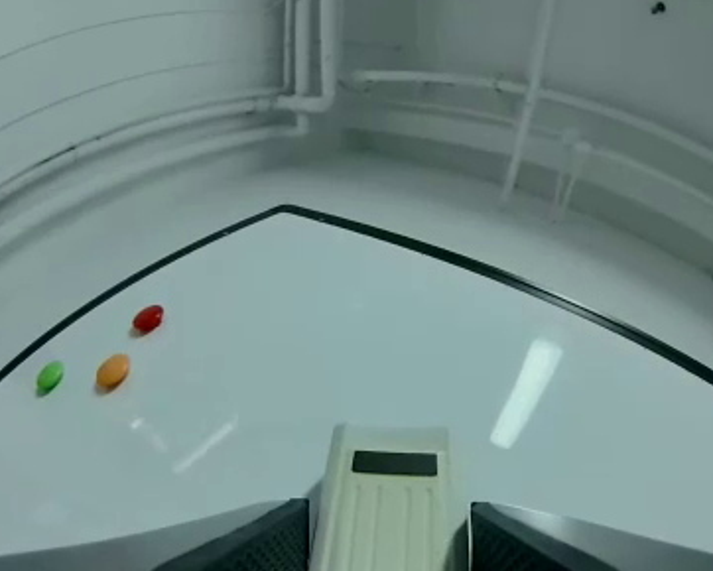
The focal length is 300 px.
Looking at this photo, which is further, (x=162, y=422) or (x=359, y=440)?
(x=162, y=422)

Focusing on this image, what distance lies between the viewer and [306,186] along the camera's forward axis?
160.5 centimetres

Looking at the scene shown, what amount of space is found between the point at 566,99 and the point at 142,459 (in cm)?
199.9

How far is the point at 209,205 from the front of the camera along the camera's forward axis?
4.777 feet

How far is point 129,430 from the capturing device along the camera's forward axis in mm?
150

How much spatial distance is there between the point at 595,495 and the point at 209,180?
2.039 m

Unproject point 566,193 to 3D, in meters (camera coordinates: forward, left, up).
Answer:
(1.256, -0.994, 0.493)

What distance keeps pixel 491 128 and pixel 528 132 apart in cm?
21.7

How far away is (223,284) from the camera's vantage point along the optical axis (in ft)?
0.922

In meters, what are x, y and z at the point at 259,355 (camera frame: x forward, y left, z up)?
(0.196, 0.067, -0.046)

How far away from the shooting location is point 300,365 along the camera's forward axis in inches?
7.32

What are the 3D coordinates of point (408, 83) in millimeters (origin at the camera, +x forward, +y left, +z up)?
(1920, -317, 1402)

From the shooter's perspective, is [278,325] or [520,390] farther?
[278,325]

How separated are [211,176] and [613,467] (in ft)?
6.713

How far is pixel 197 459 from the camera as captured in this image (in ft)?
0.436

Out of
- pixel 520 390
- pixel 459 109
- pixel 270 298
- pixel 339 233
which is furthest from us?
pixel 459 109

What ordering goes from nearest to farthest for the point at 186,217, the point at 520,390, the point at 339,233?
1. the point at 520,390
2. the point at 339,233
3. the point at 186,217

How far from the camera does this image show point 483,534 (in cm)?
6.2

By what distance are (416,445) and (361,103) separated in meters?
2.371

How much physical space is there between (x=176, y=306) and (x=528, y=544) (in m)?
0.299

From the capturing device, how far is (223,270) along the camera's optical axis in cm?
30.4

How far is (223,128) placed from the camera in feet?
5.384

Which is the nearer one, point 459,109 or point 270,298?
point 270,298
